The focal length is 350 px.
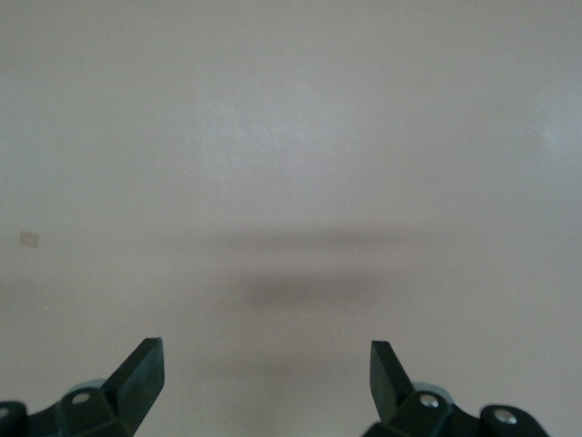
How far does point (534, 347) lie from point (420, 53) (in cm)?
52.5

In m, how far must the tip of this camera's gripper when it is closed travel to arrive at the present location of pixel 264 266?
0.411

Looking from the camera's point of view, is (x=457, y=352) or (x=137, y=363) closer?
(x=137, y=363)

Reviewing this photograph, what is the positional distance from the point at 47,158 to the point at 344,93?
477 mm

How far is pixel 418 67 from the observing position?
543 millimetres

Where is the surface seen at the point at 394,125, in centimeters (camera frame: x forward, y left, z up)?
(55.2, -15.9, 14.9)

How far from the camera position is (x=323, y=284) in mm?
578

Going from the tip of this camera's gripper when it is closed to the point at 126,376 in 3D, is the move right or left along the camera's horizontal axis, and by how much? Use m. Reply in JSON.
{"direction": "left", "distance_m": 0.046}

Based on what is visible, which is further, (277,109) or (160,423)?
(160,423)

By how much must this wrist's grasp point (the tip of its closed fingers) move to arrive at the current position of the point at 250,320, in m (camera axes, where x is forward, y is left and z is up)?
(0.419, 0.060, -0.106)

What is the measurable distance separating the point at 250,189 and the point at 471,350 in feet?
1.513

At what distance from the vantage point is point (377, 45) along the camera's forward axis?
53.8cm

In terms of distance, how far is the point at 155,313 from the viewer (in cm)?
58.0

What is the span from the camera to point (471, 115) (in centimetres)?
55.2

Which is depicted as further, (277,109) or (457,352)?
(457,352)

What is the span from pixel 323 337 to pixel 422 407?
0.508 metres

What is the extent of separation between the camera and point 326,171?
21.98 inches

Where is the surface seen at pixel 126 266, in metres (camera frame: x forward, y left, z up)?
(0.570, 0.271, -0.075)

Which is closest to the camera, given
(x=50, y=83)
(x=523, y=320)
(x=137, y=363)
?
(x=137, y=363)

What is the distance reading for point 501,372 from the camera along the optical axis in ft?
1.969

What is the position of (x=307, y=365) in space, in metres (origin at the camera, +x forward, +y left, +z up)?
(0.594, -0.025, -0.246)

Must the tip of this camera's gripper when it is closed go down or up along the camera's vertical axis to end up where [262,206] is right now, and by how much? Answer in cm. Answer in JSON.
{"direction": "up", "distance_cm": 8.2}

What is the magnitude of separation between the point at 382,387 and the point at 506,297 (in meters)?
0.565

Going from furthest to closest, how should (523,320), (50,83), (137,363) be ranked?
(523,320) → (50,83) → (137,363)

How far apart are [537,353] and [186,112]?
70.8 cm

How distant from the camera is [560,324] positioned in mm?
593

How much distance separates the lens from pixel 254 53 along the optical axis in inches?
21.10
